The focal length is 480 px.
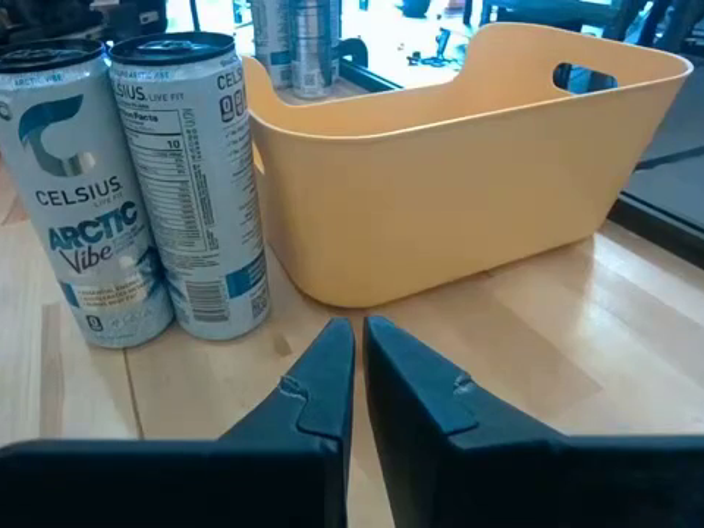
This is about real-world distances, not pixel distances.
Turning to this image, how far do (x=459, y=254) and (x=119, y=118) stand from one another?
195mm

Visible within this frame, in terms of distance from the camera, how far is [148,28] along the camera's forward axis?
0.48 m

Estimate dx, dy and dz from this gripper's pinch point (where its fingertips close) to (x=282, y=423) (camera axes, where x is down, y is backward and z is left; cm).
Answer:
(0.2, 4.9, 1.2)

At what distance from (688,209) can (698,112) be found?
1.31 m

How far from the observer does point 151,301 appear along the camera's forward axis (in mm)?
253

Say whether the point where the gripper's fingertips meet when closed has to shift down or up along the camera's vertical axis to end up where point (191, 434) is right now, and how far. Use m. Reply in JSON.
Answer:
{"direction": "down", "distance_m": 0.061}

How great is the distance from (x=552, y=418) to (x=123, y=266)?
0.22 m

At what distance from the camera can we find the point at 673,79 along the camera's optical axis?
0.841 ft

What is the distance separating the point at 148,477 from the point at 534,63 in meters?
0.38

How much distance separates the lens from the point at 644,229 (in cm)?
36.2

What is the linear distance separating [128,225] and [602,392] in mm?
247

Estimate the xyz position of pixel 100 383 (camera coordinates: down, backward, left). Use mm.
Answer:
(61, -236, 129)

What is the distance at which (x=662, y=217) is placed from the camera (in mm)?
353

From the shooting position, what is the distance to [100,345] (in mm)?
254

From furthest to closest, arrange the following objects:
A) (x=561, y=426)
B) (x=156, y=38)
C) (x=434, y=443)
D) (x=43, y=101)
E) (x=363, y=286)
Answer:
(x=363, y=286) > (x=561, y=426) > (x=156, y=38) > (x=43, y=101) > (x=434, y=443)

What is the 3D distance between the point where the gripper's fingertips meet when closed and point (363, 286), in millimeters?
162

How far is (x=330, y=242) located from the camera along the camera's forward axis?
9.57 inches

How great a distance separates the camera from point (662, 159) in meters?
2.42

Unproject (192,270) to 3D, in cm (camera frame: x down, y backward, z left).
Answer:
(0.3, -23.6, 8.1)

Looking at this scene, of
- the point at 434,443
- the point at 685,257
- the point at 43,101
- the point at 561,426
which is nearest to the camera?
the point at 434,443

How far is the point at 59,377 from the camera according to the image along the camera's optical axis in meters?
0.24

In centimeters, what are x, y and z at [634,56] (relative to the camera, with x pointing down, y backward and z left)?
(-13.1, -30.8, -17.8)

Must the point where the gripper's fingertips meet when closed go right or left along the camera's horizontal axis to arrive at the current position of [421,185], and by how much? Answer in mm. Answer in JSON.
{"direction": "right", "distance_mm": 30}

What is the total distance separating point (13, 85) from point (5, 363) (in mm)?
155

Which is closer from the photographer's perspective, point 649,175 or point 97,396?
point 97,396

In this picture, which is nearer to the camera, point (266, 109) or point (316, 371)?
point (316, 371)

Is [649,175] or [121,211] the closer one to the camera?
[121,211]
